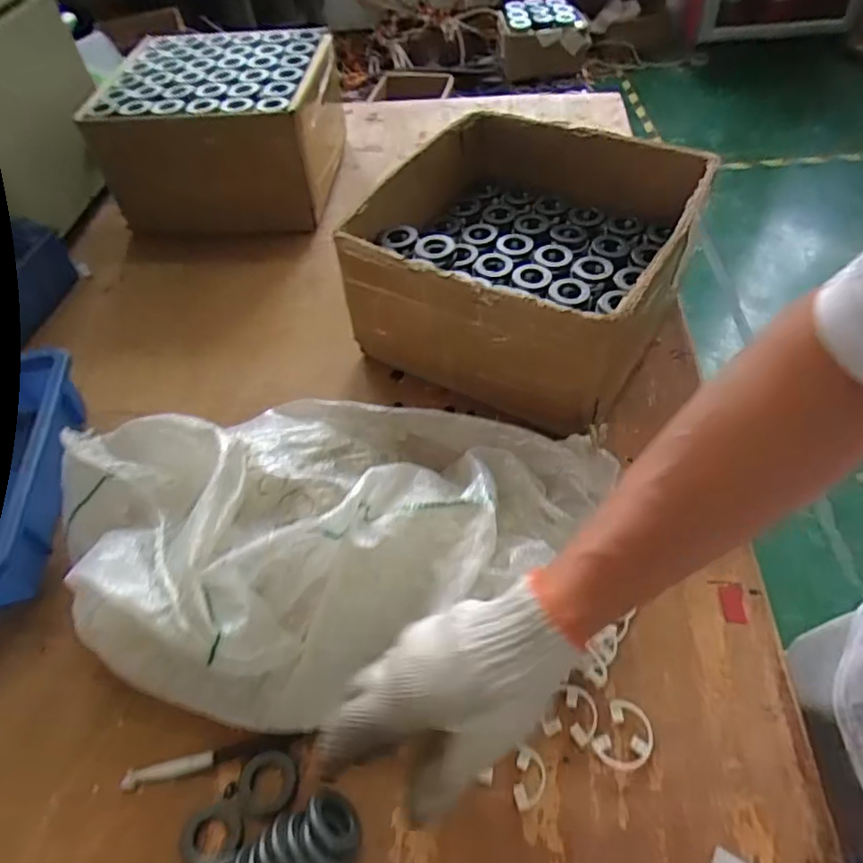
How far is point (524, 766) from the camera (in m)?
0.446
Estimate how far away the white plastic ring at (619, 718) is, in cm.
46.1
